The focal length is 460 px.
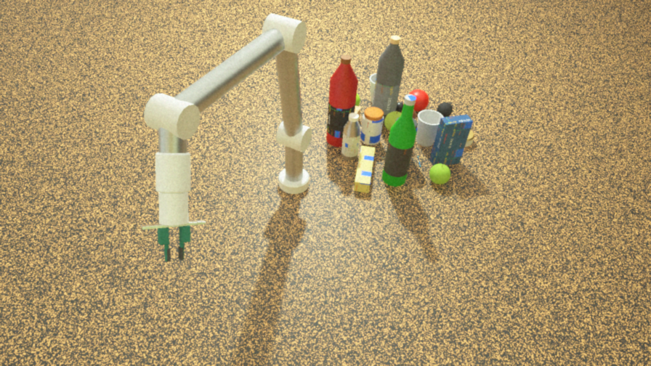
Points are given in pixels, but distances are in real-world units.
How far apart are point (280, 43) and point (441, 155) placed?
702 millimetres

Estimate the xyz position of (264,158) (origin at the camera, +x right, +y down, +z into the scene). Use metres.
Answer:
(-0.198, -0.079, 1.496)

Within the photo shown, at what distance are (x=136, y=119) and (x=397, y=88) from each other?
3.015 ft

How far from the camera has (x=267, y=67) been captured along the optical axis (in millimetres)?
1922

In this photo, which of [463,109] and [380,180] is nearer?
[380,180]

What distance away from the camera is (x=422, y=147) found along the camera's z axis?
1.582 meters

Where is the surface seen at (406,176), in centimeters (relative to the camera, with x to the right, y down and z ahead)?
(25.3, -1.9, 143.5)

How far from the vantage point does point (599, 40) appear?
2.274 metres

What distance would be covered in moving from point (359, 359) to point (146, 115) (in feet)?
2.233

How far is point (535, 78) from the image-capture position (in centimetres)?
196.9

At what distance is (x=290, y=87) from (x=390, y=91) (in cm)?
55.8

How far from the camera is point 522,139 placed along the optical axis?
164.2 centimetres

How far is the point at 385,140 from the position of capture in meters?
1.598

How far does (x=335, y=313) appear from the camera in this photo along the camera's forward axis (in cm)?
109.8

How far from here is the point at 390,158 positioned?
1368mm

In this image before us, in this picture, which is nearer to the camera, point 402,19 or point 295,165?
point 295,165

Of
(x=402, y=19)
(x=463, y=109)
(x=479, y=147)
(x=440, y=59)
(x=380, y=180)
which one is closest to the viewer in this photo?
(x=380, y=180)

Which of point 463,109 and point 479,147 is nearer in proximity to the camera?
point 479,147

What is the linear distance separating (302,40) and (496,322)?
80.8 centimetres

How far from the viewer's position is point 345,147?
148.0 cm

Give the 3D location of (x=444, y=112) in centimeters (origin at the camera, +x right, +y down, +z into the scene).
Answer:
(43.6, -25.7, 168.3)

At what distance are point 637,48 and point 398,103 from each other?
4.593ft

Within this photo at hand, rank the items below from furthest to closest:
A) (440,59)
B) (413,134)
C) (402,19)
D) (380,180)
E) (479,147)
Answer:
(402,19) > (440,59) > (479,147) > (380,180) > (413,134)
